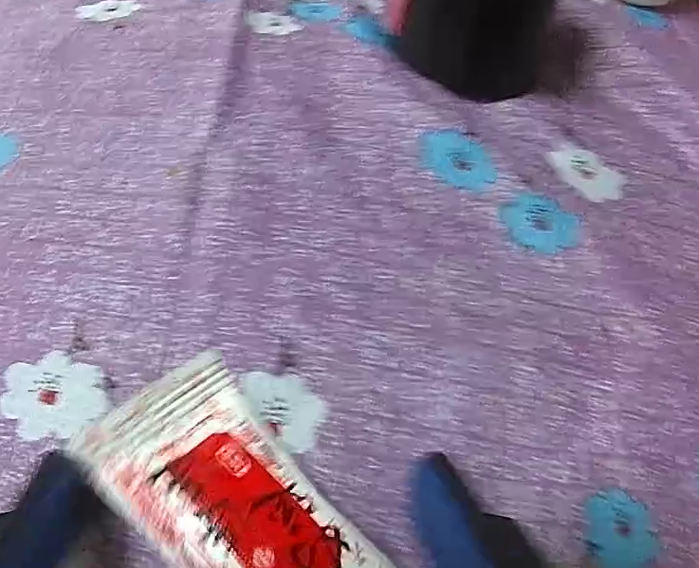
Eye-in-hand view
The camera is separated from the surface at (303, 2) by 21.8 centimeters.
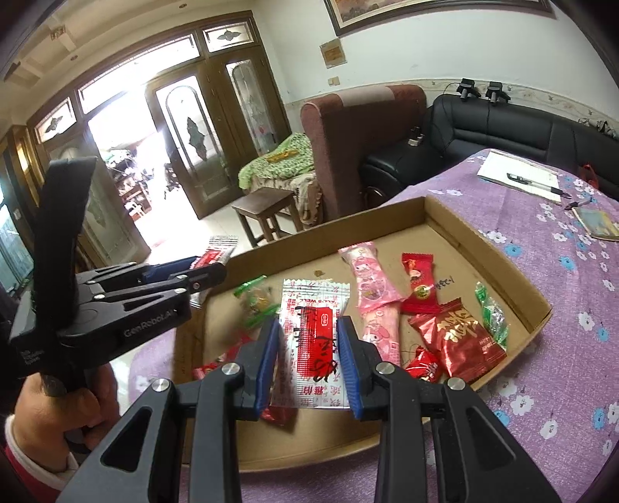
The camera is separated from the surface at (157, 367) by 20.4 centimeters.
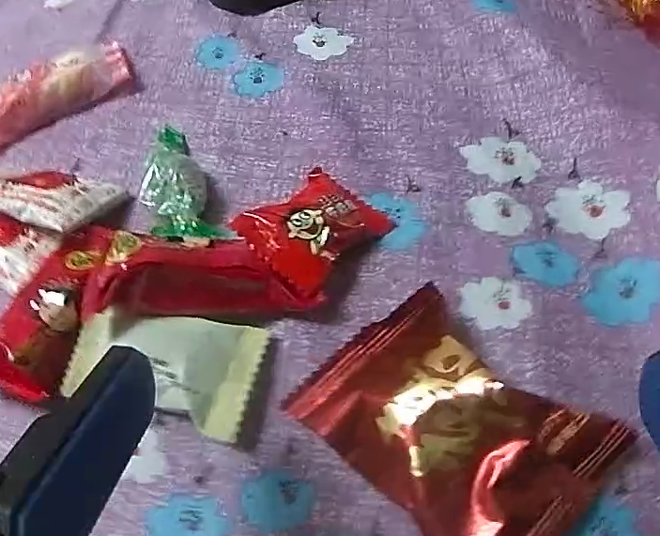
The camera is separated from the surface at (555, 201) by 18.3 centimeters.
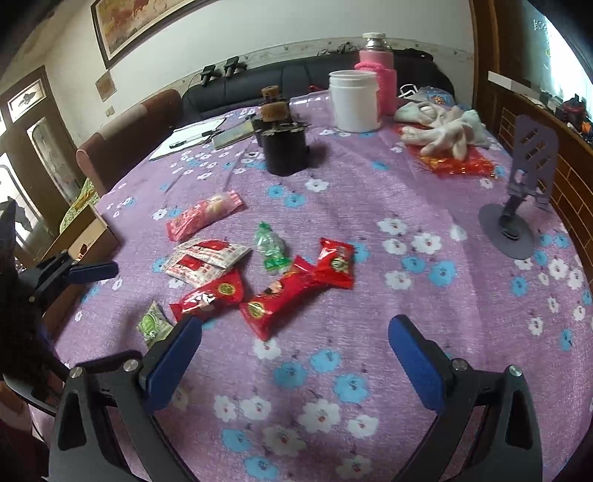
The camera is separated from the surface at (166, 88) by 135.9 centimeters.
